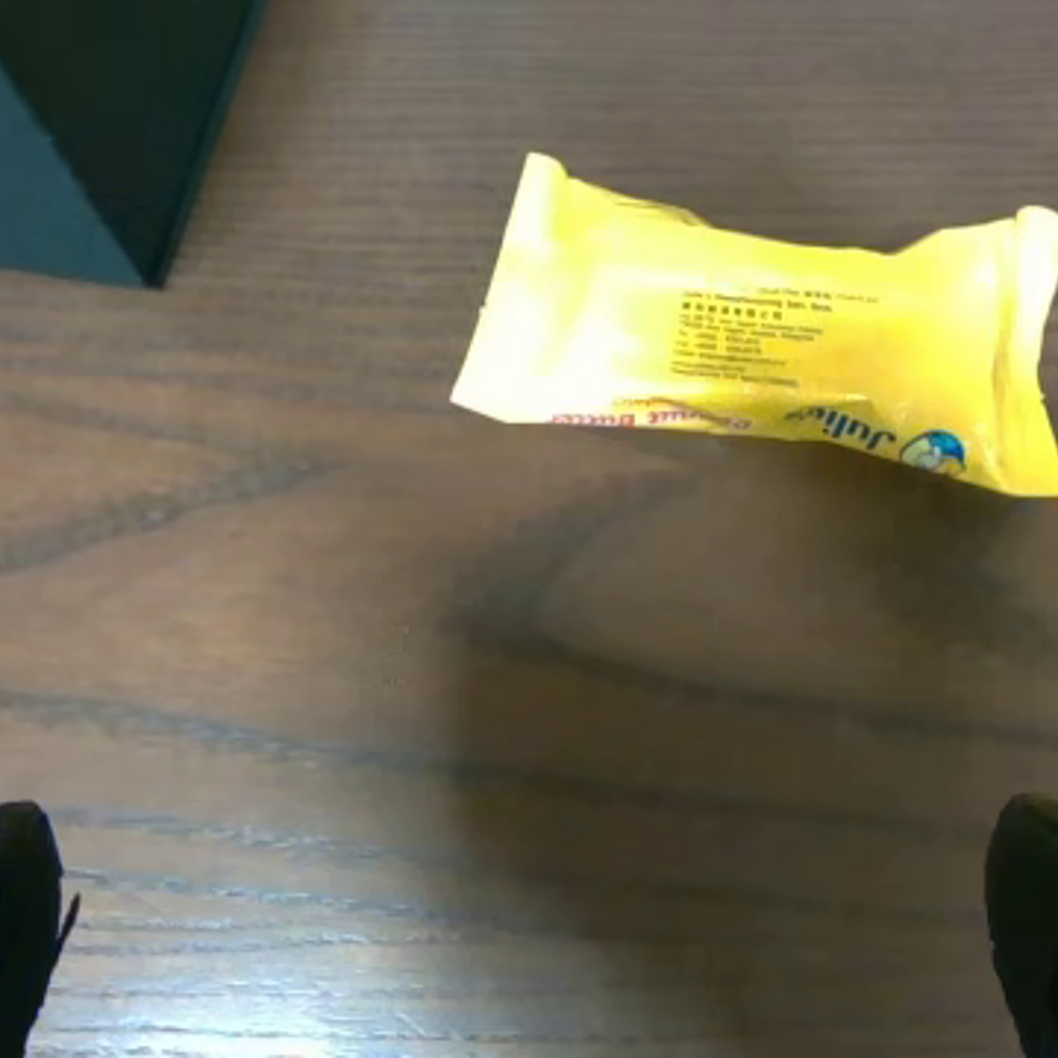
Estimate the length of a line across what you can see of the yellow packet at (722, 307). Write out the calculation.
Physical span ≈ 11.8 cm
Opposite edges: (494, 275), (1038, 352)
Span in the image = √((1038 − 494)² + (352 − 275)²) = 549 px
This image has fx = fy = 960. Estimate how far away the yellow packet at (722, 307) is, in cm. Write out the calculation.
Distance = focal length × physical span ÷ span in the image = 960 × 11.8 ÷ 549 = 20.6 cm
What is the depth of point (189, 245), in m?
0.237
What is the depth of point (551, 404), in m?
0.211
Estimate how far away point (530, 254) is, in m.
0.215
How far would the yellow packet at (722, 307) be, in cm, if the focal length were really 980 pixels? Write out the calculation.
Distance = focal length × physical span ÷ span in the image = 980 × 11.8 ÷ 549 = 21.1 cm
